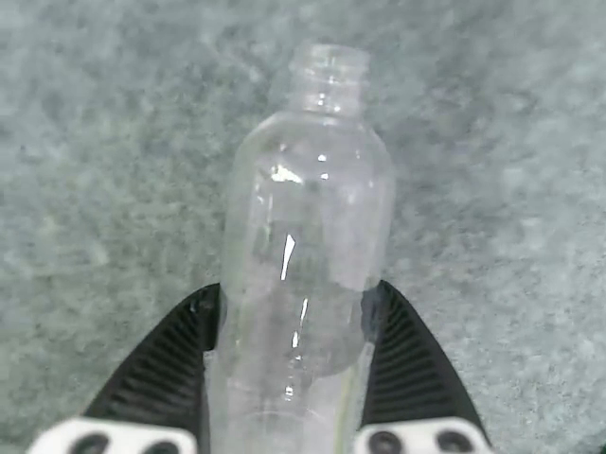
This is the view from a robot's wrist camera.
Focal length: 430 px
Prompt: Which has more distance from the camera: the surface at 75,63 or the surface at 417,273?
[A] the surface at 75,63
[B] the surface at 417,273
Response: [B] the surface at 417,273

Prompt: Which has more distance from the camera: the surface at 534,412 or the surface at 80,373?
[A] the surface at 534,412
[B] the surface at 80,373
Response: [A] the surface at 534,412

Prompt: Give the depth of the surface at 345,89 relative to the camera.
[A] 223 millimetres
[B] 123 millimetres
[C] 403 millimetres
Response: [B] 123 millimetres

Prompt: distance from camera to the surface at 305,66?
[A] 195 millimetres
[B] 124 millimetres
Response: [B] 124 millimetres

Prompt: how far away is the surface at 267,109 from the camera in this shot
[A] 65 millimetres
[B] 235 millimetres
[C] 124 millimetres
Response: [C] 124 millimetres

Prompt: Distance from the surface at 267,109 to the surface at 417,273?
[A] 282 millimetres
[B] 145 millimetres
[C] 75 millimetres
Response: [C] 75 millimetres

